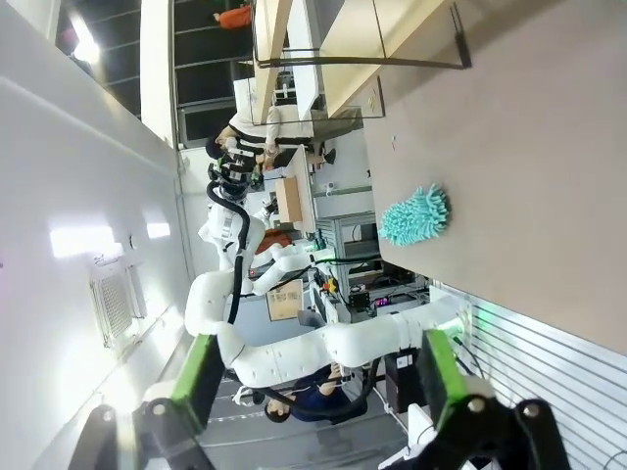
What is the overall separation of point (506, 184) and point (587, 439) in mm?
525

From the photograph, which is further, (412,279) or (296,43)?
(412,279)

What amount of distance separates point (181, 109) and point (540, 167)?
6.659 m

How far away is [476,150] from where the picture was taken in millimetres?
560

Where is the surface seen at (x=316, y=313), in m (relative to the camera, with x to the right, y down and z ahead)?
(0.023, 0.671, 3.235)

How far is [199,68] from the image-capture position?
5802mm

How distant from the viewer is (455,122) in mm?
607

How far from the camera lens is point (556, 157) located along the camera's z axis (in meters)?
0.382

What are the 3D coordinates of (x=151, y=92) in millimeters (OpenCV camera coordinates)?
(-2668, -2436, 5030)

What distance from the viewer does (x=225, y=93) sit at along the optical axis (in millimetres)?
6184

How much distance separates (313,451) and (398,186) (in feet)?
11.949

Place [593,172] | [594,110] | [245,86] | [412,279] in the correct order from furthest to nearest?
[245,86] → [412,279] → [593,172] → [594,110]

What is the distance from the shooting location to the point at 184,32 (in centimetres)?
542.3

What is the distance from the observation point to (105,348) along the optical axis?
2543mm

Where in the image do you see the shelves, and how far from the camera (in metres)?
(382, 33), 0.485 metres

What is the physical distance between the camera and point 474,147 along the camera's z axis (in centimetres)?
56.6

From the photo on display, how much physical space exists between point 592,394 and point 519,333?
23.9 cm

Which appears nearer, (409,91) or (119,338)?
(409,91)
